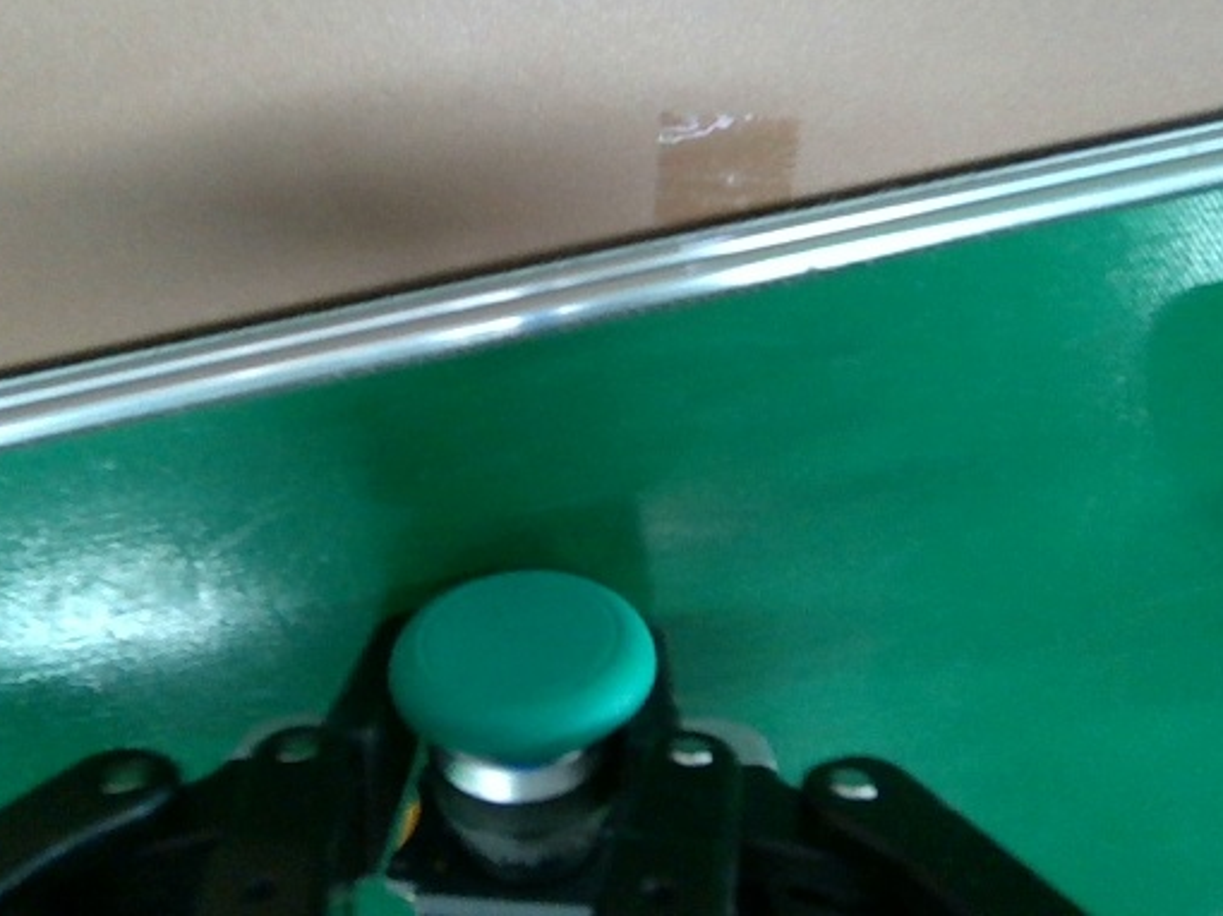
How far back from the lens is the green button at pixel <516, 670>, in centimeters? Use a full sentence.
The range from the camera to the green button at pixel <516, 670> is 12.8 centimeters.

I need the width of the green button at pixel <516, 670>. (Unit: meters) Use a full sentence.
Measured across, the green button at pixel <516, 670> comes to 0.037 meters.

